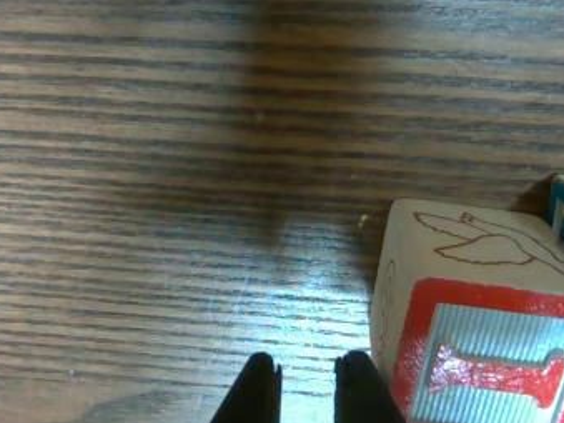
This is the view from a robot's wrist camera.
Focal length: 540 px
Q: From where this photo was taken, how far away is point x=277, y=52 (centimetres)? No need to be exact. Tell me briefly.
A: The depth of point x=277, y=52 is 9 centimeters.
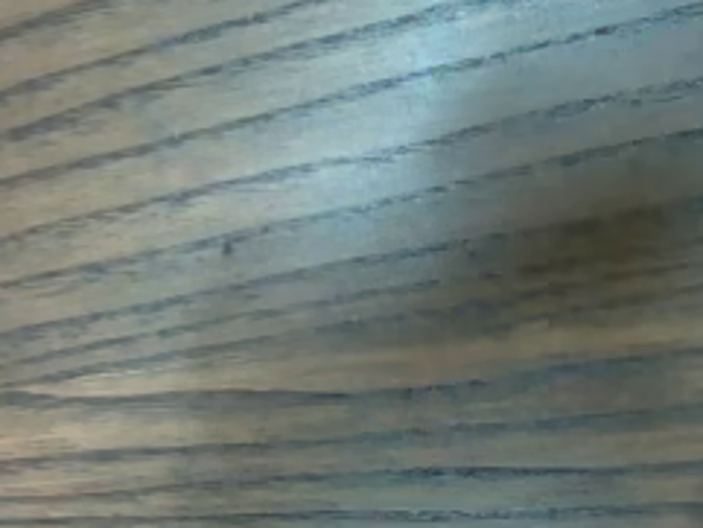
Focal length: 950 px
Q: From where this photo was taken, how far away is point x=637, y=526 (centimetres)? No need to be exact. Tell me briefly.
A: The depth of point x=637, y=526 is 15 centimeters.
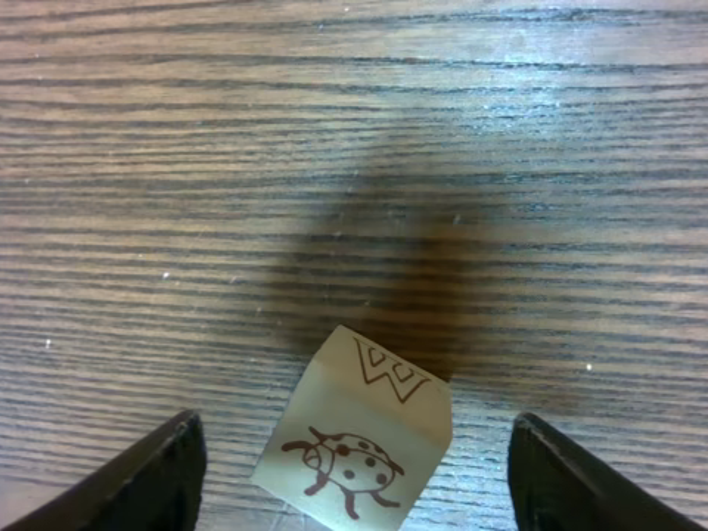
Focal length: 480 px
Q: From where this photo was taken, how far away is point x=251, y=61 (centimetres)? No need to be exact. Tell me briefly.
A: The depth of point x=251, y=61 is 11 centimeters.
